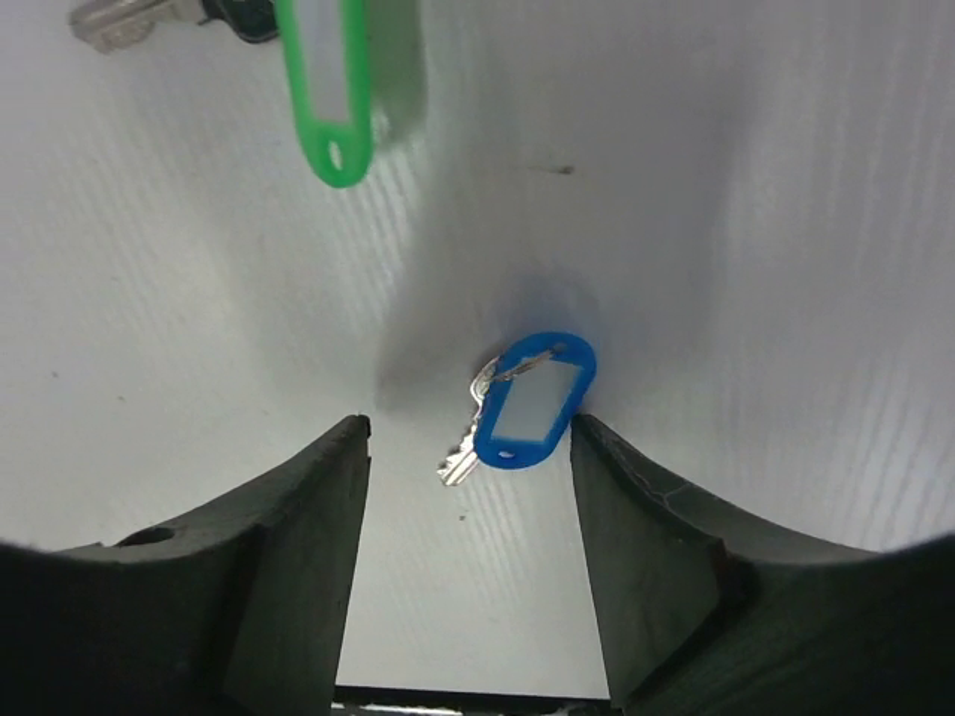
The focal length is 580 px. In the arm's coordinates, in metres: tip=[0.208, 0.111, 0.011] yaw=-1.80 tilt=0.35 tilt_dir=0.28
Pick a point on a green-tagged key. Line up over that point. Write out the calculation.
Green-tagged key: pixel (346, 90)
Spot straight below the gripper: (472, 417)
Offset right in the picture ≈ -0.020 m
Offset up in the picture ≈ 0.080 m
Picture right, in the arm's axes = (cos(yaw), sin(yaw)) = (cos(-1.80), sin(-1.80)) = (-0.227, -0.974)
Picture up, in the arm's axes = (-sin(yaw), cos(yaw)) = (0.974, -0.227)
Move = offset right * picture right + offset up * picture up = -0.020 * (-0.227, -0.974) + 0.080 * (0.974, -0.227) = (0.082, 0.001) m
Target = tip + move = (0.208, 0.111) + (0.082, 0.001) = (0.290, 0.112) m
Distance to move = sqrt(0.082^2 + 0.001^2) = 0.082 m
Lined up before the move (within 0.02 m)? 0.082 >= 0.02, so no
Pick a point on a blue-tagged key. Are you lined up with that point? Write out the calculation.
Blue-tagged key: pixel (530, 407)
Spot straight below the gripper: (472, 417)
Offset right in the picture ≈ 0.015 m
Offset up in the picture ≈ 0.005 m
Picture right, in the arm's axes = (cos(yaw), sin(yaw)) = (cos(-1.80), sin(-1.80)) = (-0.227, -0.974)
Picture up, in the arm's axes = (-sin(yaw), cos(yaw)) = (0.974, -0.227)
Move = offset right * picture right + offset up * picture up = 0.015 * (-0.227, -0.974) + 0.005 * (0.974, -0.227) = (0.001, -0.016) m
Target = tip + move = (0.208, 0.111) + (0.001, -0.016) = (0.209, 0.095) m
Distance to move = sqrt(0.001^2 + (-0.016)^2) = 0.016 m
Lined up (within 0.02 m)? 0.016 < 0.02, so yes
